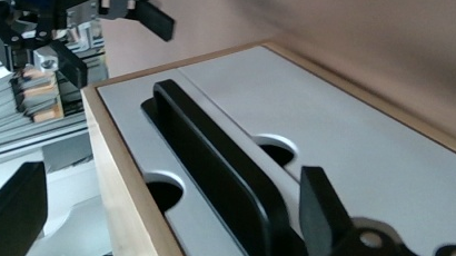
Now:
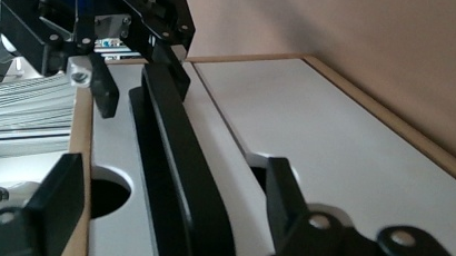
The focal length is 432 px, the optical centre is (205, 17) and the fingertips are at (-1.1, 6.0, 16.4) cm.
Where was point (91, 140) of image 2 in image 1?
[130, 151]
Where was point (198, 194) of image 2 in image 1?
[256, 182]
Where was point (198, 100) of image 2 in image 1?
[197, 99]
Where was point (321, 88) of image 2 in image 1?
[289, 70]
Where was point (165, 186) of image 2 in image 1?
[212, 178]
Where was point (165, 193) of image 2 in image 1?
[213, 184]
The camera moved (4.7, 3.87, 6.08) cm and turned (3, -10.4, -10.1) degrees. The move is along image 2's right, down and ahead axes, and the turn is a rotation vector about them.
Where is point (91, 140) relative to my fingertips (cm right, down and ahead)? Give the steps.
Same point in image 1: (130, 151)
Lens distortion: small
Without the rotation = (130, 151) rotated by (-3, 10.4, 10.1) degrees = (184, 165)
Disparity in x = 184 - 91 = 93 px
Pixels from centre = 184 - 205 = -21 px
Depth = (focal length * move right - pixels from centre * move ahead) / disparity = (432 * 4.7 - (-21) * 6.08) / 93 = (2030.4 - (-127.68)) / 93 = 2158.08 / 93 = 23.2 cm
Right of the camera = (x - centre x) * depth / focal length = (91 - 205) * 23.2 / 432 = -6.1 cm
Down from the camera = (y - centre y) * depth / focal length = (140 - 17) * 23.2 / 432 = 6.6 cm
From the fingertips = (right, down, depth) - fingertips = (-6.1, 6.6, 23.2) - (-1.1, 6.0, 16.4) = (-5.0, 0.6, 6.8) cm
Between the fingers? no
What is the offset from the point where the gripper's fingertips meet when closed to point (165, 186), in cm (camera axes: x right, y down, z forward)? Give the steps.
Same point in image 1: (212, 178)
Lens distortion: small
Without the rotation = (212, 178) rotated by (-3, 10.4, 10.1) degrees = (260, 212)
Disparity in x = 260 - 165 = 95 px
Pixels from centre = 260 - 205 = 55 px
Depth = (focal length * move right - pixels from centre * move ahead) / disparity = (432 * 4.7 - 55 * 6.08) / 95 = (2030.4 - 334.4) / 95 = 1696 / 95 = 17.9 cm
Right of the camera = (x - centre x) * depth / focal length = (165 - 205) * 17.9 / 432 = -1.7 cm
Down from the camera = (y - centre y) * depth / focal length = (186 - 17) * 17.9 / 432 = 7.0 cm
From the fingertips = (right, down, depth) - fingertips = (-1.7, 7.0, 17.9) - (-1.1, 6.0, 16.4) = (-0.6, 1.0, 1.5) cm
Between the fingers? maybe
